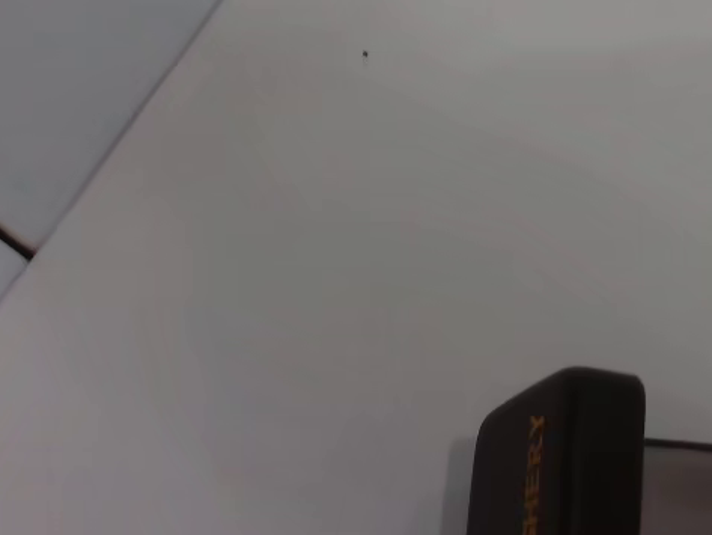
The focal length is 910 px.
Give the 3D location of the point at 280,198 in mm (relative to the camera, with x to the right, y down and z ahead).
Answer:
(-32, -30, 392)

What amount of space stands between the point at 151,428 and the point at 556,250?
18.3 cm

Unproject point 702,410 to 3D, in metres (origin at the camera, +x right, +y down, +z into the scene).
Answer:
(0.139, 0.058, 0.379)

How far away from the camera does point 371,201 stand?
392 mm

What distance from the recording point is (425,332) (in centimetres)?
38.2

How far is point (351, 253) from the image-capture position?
0.388 meters

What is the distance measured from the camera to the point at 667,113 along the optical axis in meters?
0.401

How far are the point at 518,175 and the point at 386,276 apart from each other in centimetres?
7.2

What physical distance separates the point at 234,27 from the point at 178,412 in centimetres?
17.0

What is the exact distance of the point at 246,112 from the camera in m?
0.399

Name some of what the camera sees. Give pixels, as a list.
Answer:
- case [563, 526]

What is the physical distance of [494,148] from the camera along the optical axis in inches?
15.68

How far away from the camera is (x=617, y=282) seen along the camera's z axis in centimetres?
38.8

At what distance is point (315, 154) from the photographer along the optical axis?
396 millimetres

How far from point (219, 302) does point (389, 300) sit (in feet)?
0.234
